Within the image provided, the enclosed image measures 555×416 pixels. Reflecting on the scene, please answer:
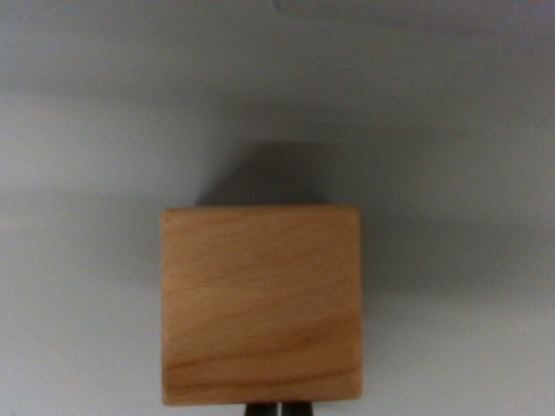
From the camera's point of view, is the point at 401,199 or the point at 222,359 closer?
the point at 222,359

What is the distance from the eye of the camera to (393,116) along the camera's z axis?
0.503ft

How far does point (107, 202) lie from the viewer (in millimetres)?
153

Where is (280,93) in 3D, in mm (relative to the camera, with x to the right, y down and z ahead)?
(0, -35, 152)

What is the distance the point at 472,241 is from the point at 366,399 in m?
0.06

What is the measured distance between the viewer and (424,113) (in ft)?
0.50

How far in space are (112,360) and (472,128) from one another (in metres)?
0.12

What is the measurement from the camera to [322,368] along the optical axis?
0.379 ft

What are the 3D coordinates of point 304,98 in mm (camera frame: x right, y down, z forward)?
(7, -33, 152)

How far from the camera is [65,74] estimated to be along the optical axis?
0.492 ft

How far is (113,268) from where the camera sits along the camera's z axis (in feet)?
0.51

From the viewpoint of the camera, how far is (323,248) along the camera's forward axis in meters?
0.12

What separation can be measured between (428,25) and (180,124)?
7.6 cm

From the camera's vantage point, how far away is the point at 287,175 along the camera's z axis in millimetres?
154

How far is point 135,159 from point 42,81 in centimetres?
3.3

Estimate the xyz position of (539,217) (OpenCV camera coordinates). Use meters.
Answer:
(0.076, 0.001, 0.156)

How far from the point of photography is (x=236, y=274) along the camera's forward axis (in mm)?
115

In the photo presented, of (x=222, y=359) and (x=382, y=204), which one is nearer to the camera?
(x=222, y=359)

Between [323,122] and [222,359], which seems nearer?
[222,359]

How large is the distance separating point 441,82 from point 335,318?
0.259ft
